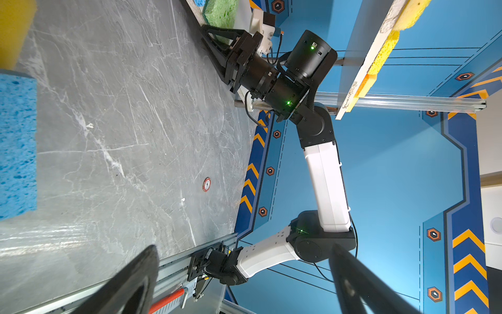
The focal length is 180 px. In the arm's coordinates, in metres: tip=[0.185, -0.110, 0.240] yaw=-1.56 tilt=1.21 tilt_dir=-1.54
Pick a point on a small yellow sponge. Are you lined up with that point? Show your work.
Small yellow sponge: at (403, 25)
Spot straight below the gripper: (12, 171)
Offset right in the image ≈ 0.273 m
Offset up in the image ≈ 0.129 m
Image right, in the arm's axes = (cos(yaw), sin(yaw)) = (cos(-1.56), sin(-1.56)) = (0.011, -1.000)
Image up, in the arm's axes = (-sin(yaw), cos(yaw)) = (1.000, 0.011)
Move = offset right × image right + offset up × image up = 0.273 × (0.011, -1.000) + 0.129 × (1.000, 0.011) = (0.132, -0.272) m
Goal = tip + move = (0.185, -0.110) + (0.132, -0.272) = (0.317, -0.382) m
Distance to move = √(0.132² + (-0.272)²) = 0.302 m
Lined up (within 0.02 m)? 0.302 ≥ 0.02, so no
